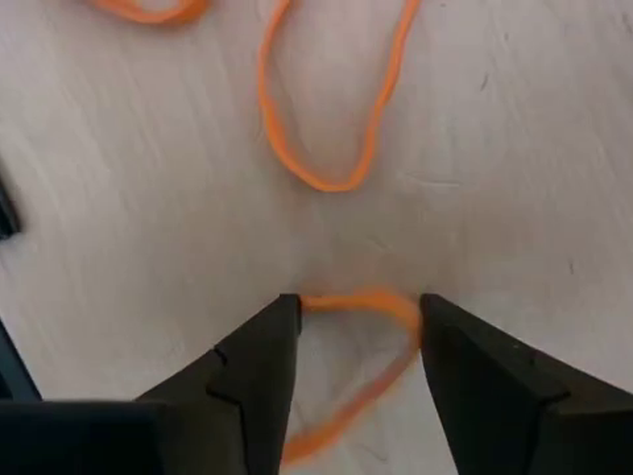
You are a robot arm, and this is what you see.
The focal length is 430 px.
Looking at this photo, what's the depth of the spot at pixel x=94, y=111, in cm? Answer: 9.5
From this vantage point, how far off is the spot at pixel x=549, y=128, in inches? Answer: 3.8
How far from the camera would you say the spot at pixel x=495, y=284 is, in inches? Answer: 4.2
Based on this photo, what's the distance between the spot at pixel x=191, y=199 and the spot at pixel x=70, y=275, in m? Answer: 0.037
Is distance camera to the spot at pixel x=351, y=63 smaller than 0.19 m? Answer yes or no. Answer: Yes.
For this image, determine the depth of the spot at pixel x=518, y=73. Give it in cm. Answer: 9.4
